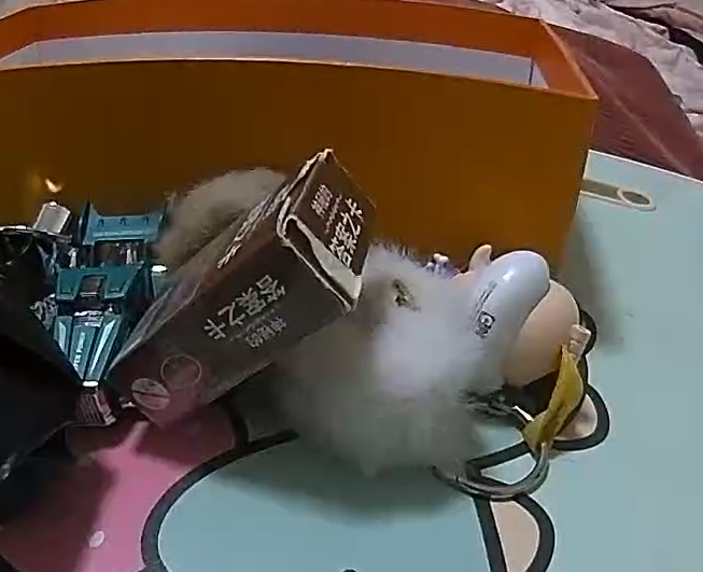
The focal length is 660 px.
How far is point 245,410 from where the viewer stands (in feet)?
0.543

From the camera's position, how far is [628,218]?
0.919ft

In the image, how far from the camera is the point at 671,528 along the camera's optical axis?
0.479ft

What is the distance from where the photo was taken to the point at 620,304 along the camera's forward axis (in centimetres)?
22.6

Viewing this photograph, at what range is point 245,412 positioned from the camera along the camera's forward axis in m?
0.165

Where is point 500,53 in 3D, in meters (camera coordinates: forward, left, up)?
(0.275, -0.066, 0.104)

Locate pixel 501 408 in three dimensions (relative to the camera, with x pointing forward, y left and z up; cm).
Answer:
(16.7, -3.9, -3.1)

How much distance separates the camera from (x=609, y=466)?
0.162 m

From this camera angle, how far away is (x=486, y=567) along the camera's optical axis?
134 mm

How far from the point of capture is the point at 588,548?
0.140 m

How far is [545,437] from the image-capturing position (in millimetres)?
158
